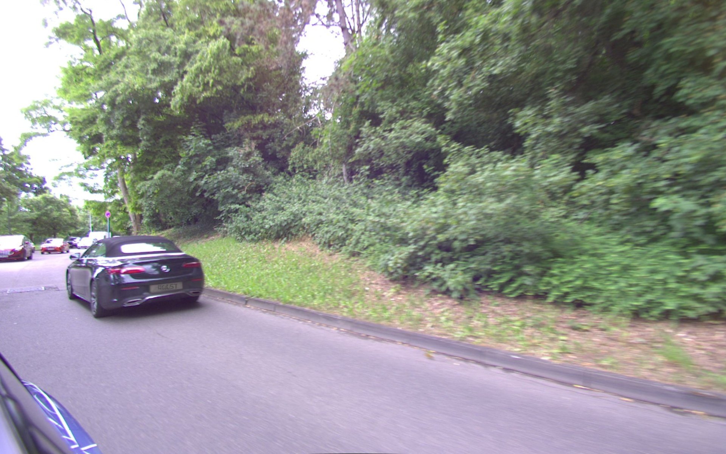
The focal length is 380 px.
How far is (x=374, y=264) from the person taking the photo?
7.82 meters

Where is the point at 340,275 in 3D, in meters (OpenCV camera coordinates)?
(-0.34, 0.99, 7.76)

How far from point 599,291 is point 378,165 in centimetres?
759

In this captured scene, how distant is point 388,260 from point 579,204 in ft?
11.2

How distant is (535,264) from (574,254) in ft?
2.46

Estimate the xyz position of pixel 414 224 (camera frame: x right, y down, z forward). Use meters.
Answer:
(1.00, -0.01, 6.67)

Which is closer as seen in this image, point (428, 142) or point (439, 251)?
point (439, 251)

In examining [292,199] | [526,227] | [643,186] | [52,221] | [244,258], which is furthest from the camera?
[52,221]

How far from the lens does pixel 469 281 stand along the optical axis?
561cm

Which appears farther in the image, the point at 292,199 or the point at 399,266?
the point at 292,199

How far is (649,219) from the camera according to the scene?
4845 millimetres

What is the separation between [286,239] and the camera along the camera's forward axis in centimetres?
1170

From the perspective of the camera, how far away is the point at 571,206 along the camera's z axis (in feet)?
20.6

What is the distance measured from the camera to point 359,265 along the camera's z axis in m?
8.04

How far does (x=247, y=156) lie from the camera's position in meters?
14.6

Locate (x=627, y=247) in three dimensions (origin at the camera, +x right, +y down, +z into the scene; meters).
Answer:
(3.39, 0.26, 4.74)

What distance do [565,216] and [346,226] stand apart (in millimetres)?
5029

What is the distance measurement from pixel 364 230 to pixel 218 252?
20.3ft

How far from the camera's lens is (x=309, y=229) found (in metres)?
11.1

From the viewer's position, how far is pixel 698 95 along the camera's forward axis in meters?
4.65

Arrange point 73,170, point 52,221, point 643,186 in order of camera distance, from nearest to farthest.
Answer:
1. point 643,186
2. point 73,170
3. point 52,221

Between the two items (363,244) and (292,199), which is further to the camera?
(292,199)

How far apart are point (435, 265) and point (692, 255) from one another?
3.21 meters
